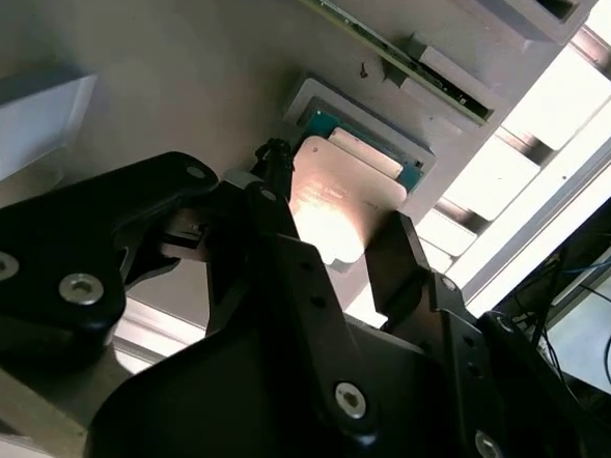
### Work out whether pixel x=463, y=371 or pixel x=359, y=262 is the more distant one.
pixel x=359, y=262

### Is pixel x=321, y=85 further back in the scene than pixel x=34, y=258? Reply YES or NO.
YES

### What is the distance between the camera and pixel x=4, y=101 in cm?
11.3

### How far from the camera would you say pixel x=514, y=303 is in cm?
118.0

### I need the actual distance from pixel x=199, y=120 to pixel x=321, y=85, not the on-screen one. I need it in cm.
5.1

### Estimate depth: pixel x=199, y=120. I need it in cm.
16.0

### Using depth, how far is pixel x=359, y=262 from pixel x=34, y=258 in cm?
14.1

